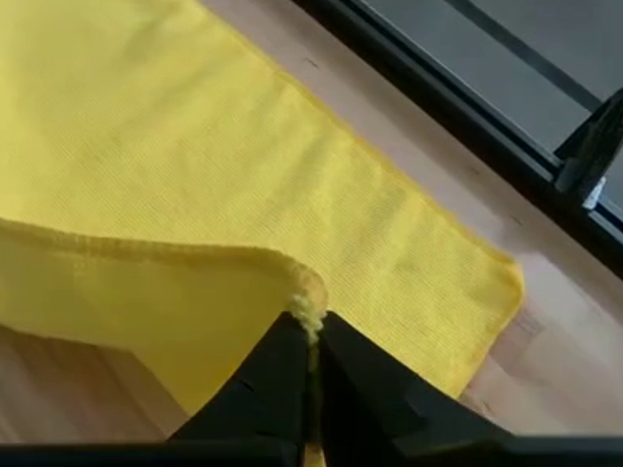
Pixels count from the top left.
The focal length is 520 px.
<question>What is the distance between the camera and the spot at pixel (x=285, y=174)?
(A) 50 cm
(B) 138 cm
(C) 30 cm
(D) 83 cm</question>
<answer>(C) 30 cm</answer>
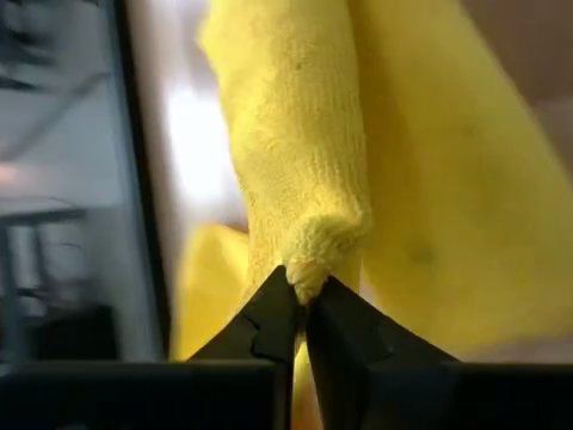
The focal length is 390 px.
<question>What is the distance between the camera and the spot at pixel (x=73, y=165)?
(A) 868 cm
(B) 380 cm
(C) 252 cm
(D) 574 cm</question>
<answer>(C) 252 cm</answer>
